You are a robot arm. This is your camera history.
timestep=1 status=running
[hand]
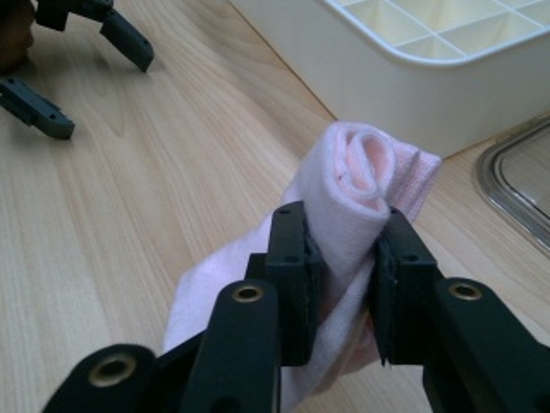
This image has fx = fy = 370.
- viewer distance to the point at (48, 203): 22.1 centimetres
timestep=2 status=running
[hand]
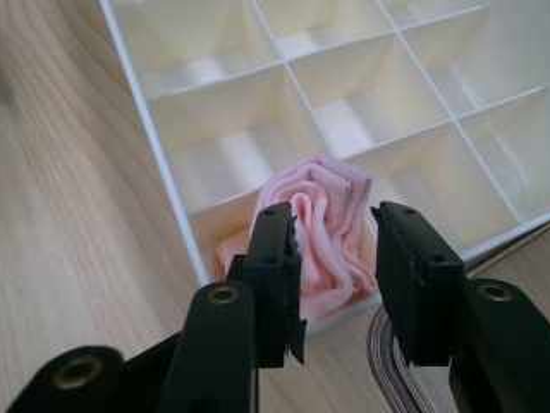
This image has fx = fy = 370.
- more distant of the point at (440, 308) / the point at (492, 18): The point at (492, 18)
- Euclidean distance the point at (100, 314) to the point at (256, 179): 10.2 centimetres
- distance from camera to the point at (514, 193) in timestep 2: 20.9 centimetres
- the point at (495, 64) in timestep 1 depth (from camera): 16.3 centimetres
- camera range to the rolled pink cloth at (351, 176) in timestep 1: 8.7 centimetres
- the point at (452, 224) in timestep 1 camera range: 19.3 centimetres
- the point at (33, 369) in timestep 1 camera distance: 16.5 centimetres
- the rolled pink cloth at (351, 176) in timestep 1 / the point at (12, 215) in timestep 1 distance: 20.9 centimetres
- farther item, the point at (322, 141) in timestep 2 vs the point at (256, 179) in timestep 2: The point at (256, 179) in timestep 2
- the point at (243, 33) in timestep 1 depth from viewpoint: 32.3 centimetres
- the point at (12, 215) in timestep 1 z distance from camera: 21.7 centimetres
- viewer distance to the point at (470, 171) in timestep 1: 21.3 centimetres
